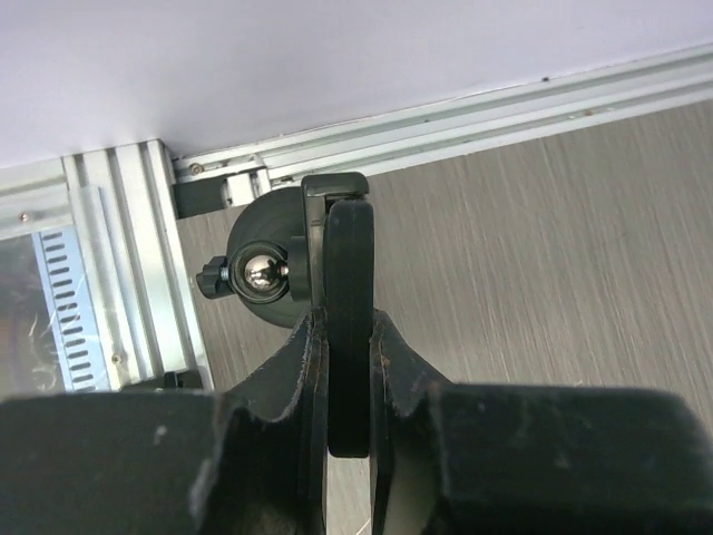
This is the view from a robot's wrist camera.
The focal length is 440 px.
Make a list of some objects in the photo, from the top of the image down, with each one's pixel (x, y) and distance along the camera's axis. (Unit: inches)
1. aluminum profile frame: [401, 139], 17.5 in
2. light blue slotted strip: [81, 361], 15.3 in

